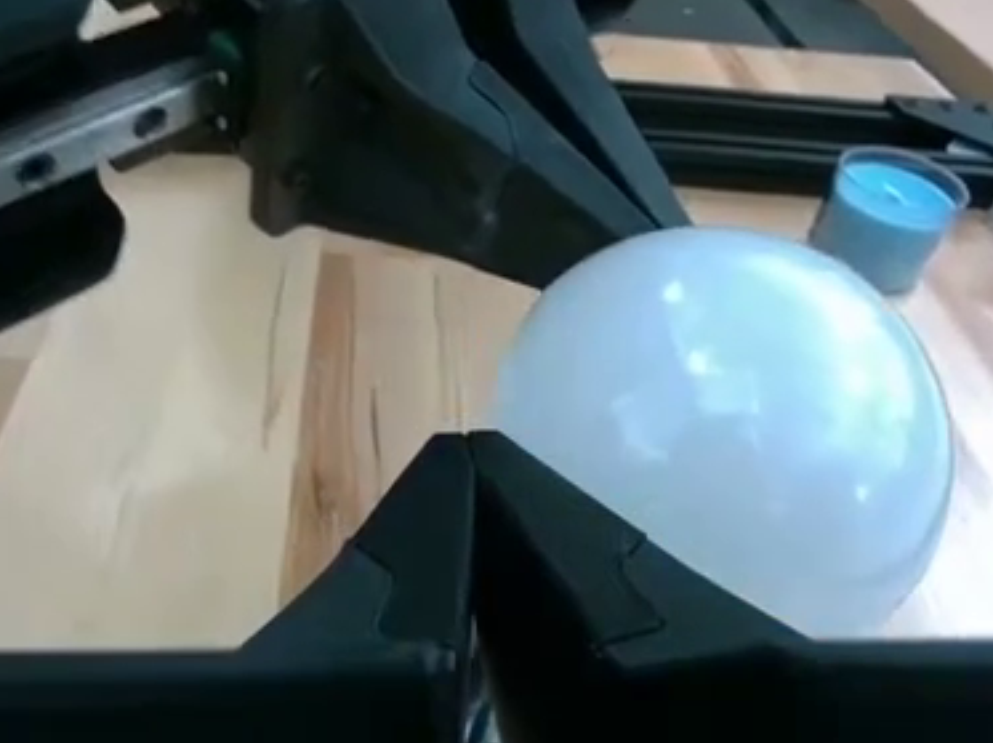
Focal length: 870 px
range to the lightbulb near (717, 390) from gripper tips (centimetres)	3
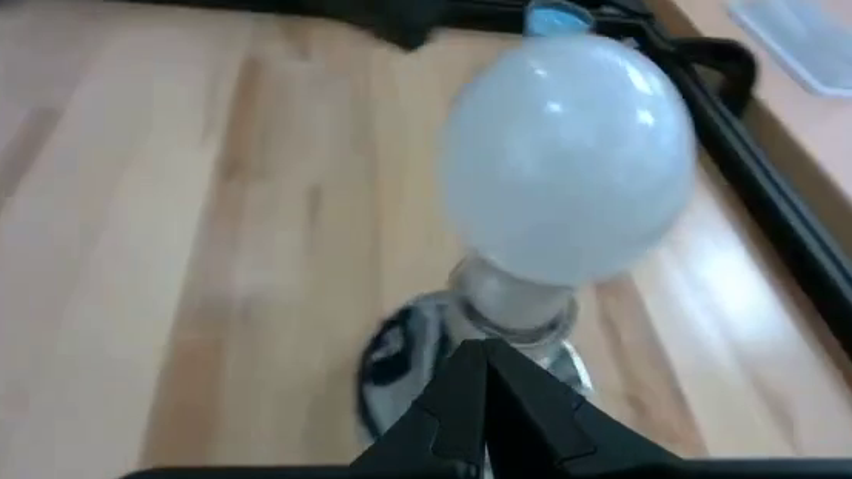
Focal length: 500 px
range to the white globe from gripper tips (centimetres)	4
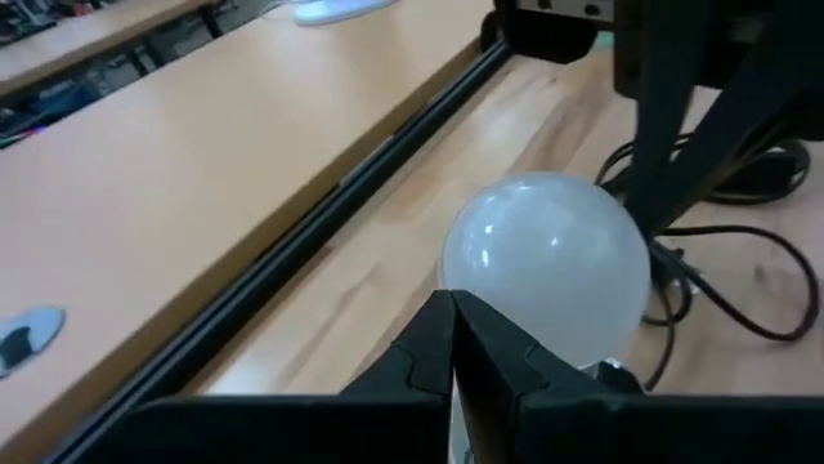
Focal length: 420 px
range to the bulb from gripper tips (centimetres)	3
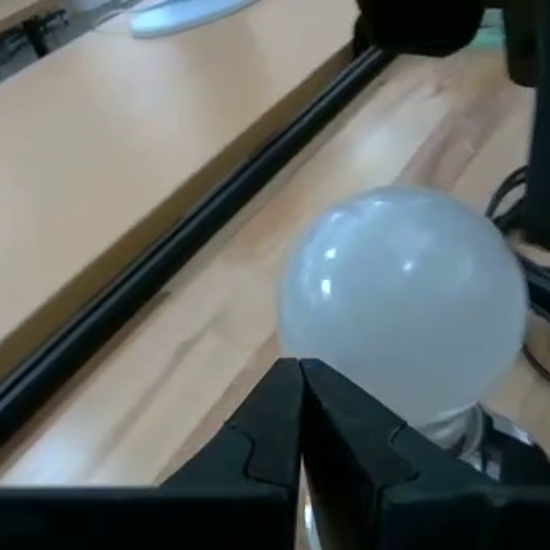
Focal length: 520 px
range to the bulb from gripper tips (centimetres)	3
